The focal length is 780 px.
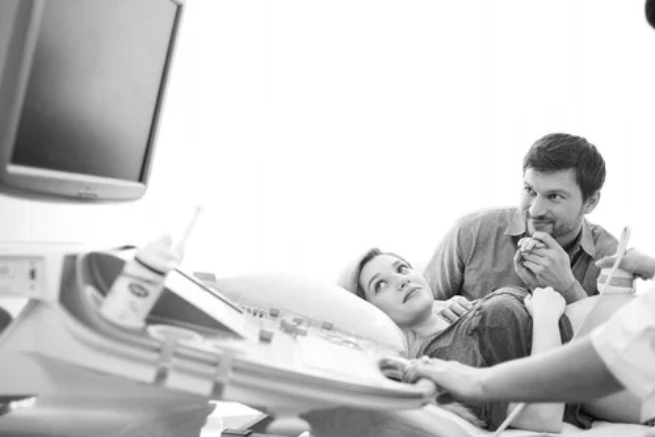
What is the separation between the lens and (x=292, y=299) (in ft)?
5.45

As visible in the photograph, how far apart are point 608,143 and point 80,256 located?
8.55 ft

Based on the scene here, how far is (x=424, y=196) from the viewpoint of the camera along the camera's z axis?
9.57ft

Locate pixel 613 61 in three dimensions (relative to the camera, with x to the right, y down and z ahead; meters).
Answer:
(1.13, -0.62, 3.07)

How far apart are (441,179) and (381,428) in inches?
70.0

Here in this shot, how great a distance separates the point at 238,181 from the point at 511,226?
38.0 inches

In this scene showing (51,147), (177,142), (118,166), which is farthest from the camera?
(177,142)

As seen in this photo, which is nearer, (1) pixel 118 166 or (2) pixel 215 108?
(1) pixel 118 166

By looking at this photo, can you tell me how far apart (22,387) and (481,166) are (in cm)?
239

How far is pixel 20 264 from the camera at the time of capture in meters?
0.81

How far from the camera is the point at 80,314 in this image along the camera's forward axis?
80 centimetres

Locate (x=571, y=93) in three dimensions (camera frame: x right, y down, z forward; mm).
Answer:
(956, -488, 3042)

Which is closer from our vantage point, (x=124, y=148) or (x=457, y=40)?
(x=124, y=148)

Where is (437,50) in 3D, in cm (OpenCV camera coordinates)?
(42, -64, 298)

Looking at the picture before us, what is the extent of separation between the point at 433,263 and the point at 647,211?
1130 millimetres

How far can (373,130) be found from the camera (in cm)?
287

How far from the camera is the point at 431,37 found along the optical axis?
9.74ft

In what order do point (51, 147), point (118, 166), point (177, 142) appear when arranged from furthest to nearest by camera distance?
point (177, 142) → point (118, 166) → point (51, 147)

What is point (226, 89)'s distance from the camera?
2.73m

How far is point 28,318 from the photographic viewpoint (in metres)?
0.81

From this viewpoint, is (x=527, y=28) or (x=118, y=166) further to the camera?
(x=527, y=28)

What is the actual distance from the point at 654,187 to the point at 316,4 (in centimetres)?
149

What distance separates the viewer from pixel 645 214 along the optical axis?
3049 millimetres
